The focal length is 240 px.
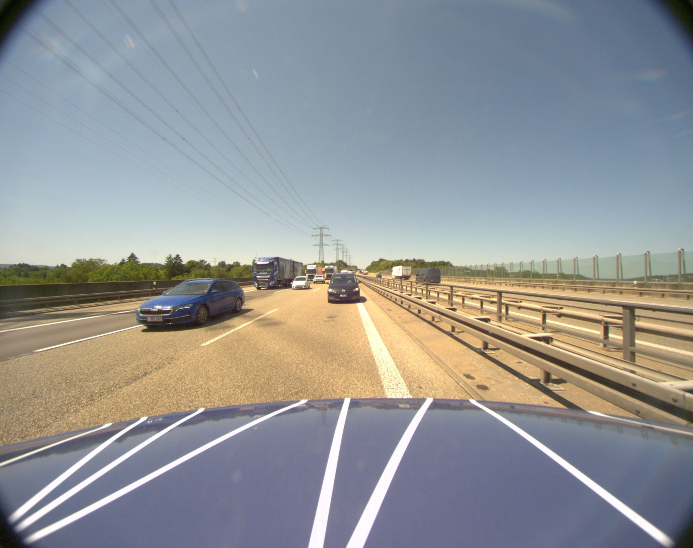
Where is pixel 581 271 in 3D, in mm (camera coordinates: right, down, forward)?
(24232, -481, 25206)

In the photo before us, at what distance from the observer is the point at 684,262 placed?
17.4 metres

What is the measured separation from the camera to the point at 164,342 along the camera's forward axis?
6.44m

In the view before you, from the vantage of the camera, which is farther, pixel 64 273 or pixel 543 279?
pixel 64 273

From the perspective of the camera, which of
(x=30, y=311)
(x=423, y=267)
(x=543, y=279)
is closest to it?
(x=30, y=311)

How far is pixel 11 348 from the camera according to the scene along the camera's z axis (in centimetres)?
627

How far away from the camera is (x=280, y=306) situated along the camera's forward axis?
514 inches

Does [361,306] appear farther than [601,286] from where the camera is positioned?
No

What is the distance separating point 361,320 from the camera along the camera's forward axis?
866 centimetres

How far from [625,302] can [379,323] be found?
60.5 feet

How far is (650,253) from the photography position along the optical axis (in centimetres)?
1929

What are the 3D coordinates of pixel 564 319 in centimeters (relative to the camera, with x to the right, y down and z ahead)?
(448, 88, 504)

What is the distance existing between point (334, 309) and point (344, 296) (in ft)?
4.45

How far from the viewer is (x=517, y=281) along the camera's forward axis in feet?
112

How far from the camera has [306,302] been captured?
14947 mm

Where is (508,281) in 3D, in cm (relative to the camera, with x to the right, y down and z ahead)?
(2259, 64, 3425)

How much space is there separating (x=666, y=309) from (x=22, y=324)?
96.0 ft

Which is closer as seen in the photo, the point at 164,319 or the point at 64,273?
the point at 164,319

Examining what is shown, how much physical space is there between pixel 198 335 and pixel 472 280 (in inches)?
1810

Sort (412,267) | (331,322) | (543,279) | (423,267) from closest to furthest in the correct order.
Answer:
(331,322)
(543,279)
(412,267)
(423,267)

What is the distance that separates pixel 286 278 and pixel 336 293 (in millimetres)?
22248

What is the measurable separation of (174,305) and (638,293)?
3162cm

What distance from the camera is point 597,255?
76.5 ft
